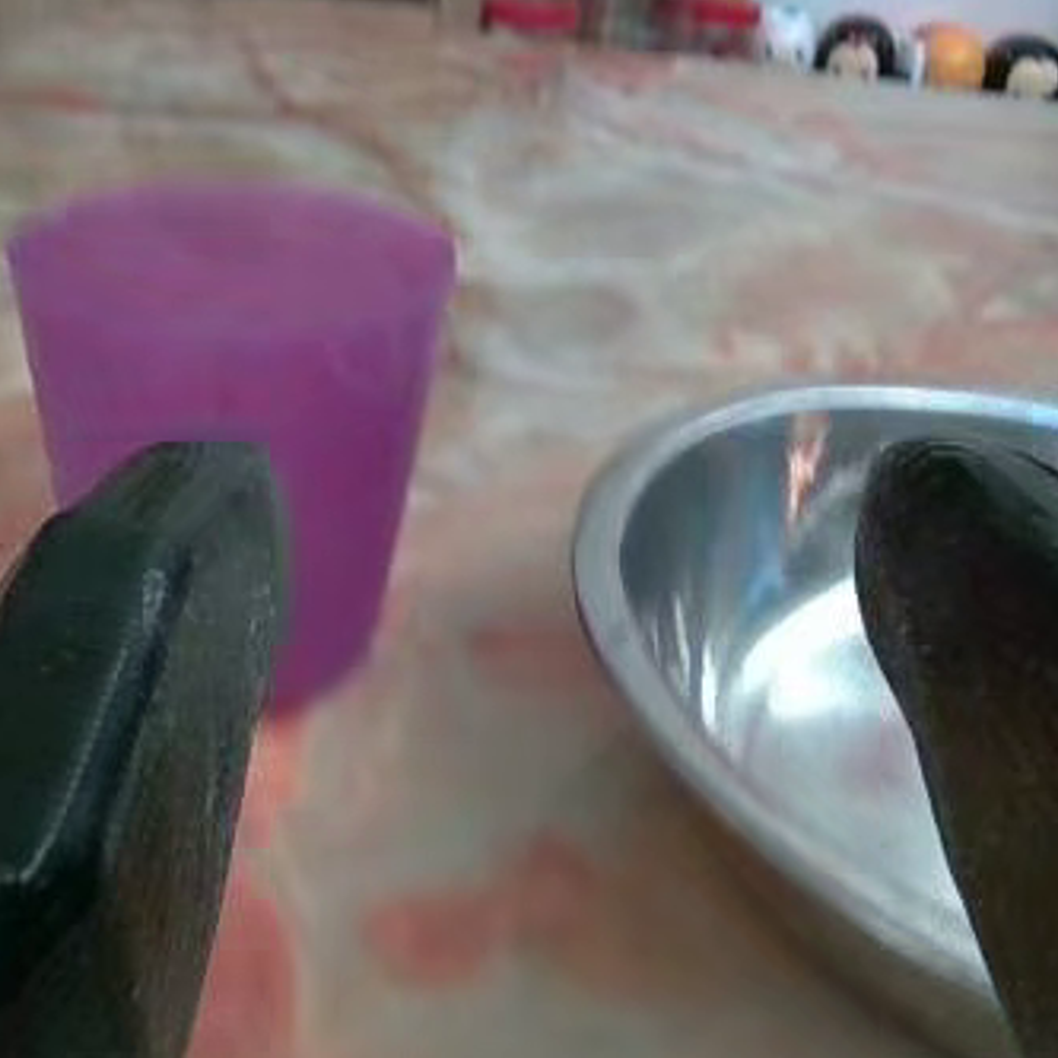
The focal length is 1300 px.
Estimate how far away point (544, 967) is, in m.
0.20
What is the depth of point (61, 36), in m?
0.82
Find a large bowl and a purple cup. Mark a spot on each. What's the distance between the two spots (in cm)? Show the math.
Large bowl: pixel (808, 694), depth ≈ 25.3 cm
Purple cup: pixel (227, 408), depth ≈ 20.1 cm
Offset in the image plane ≈ 11.8 cm
Depth offset = 25.3 - 20.1 = 5.2 cm
Total distance = sqrt(offset in the image plane^2 + depth offset^2) = sqrt(11.8^2 + 5.2^2) = 12.9 cm
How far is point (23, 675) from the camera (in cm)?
6.6
